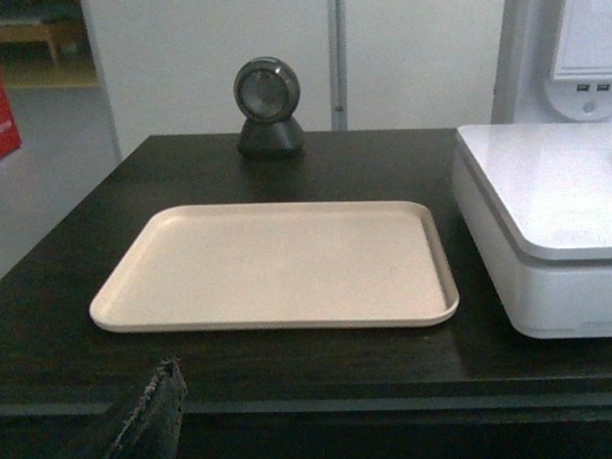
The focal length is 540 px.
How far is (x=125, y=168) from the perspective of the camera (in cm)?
78.8

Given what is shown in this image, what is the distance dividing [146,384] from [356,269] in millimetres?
416

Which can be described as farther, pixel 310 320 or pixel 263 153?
pixel 263 153

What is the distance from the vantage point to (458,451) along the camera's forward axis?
0.375 metres

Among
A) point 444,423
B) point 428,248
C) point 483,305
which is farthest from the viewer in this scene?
point 428,248

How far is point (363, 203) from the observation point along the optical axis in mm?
606

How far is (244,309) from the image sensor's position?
17.97 inches

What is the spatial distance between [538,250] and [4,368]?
1.287 feet

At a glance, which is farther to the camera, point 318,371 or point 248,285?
point 248,285

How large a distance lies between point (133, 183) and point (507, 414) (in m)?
0.557

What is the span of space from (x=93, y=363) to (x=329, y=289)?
0.642 feet

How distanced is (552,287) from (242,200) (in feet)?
1.328

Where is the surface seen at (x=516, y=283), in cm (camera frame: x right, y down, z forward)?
(14.9, 3.8, 37.0)

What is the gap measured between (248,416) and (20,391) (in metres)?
0.162

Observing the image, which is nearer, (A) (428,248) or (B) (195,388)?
(B) (195,388)

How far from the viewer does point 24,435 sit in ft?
1.333

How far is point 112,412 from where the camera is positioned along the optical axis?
0.085 m

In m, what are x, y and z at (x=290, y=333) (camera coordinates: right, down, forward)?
(-0.011, 0.082, 0.424)

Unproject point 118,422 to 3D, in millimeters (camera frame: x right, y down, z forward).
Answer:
(-28, 29, 82)

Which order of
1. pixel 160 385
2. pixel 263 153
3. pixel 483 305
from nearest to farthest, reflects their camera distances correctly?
pixel 160 385
pixel 483 305
pixel 263 153

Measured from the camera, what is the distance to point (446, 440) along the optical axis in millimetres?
372

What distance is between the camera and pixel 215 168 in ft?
2.508

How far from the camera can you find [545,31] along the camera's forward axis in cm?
59.5
